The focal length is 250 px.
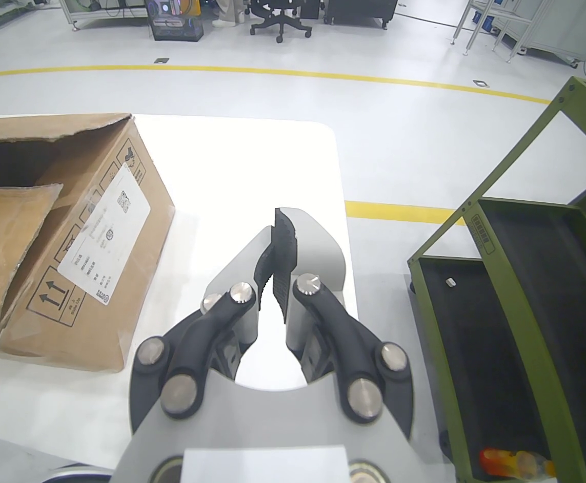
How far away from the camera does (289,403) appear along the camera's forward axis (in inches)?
2.32

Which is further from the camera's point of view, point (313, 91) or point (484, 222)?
point (313, 91)

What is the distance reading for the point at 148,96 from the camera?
5.319ft

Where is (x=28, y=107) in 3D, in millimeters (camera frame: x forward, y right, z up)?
(1497, -1937, 977)

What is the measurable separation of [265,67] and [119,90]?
3.771 ft

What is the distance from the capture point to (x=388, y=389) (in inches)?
2.55

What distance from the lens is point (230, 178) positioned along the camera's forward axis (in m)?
0.424

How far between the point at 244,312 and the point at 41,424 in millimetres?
336

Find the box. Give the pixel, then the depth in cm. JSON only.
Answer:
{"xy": [60, 319], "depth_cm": 16.8}

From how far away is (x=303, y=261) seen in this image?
9.8cm

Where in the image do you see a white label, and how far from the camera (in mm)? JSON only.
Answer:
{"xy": [103, 233], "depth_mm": 210}

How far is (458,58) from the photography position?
2.280 metres

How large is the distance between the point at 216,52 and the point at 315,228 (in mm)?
2671

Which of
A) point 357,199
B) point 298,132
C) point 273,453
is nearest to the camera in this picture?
point 273,453

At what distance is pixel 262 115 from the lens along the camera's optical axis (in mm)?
1574

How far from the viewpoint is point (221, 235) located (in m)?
0.363

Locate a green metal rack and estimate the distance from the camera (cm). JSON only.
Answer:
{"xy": [524, 206], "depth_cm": 65.8}

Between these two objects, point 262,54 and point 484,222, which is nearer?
point 484,222

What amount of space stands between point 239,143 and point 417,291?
0.755 metres

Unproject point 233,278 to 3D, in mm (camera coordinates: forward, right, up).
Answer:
(94, -24, -14)
